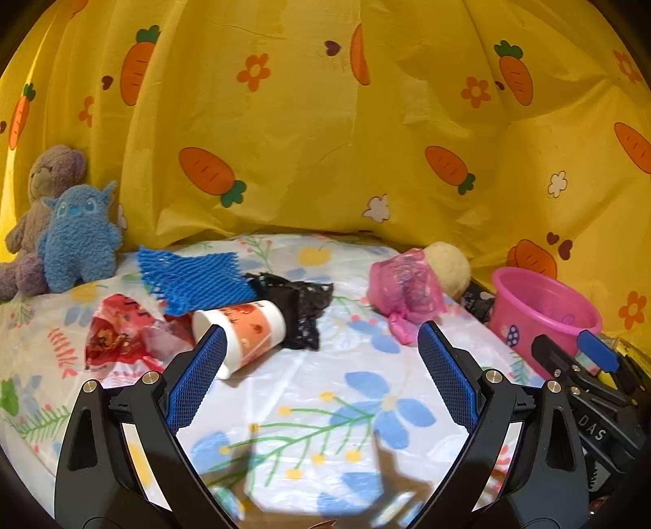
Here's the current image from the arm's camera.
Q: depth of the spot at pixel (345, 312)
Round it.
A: 34cm.
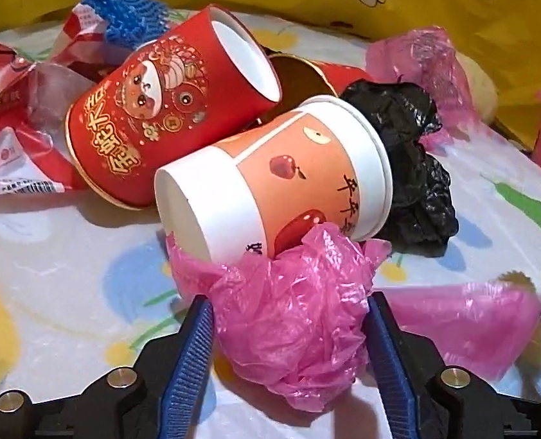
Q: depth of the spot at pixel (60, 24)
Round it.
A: 39cm.
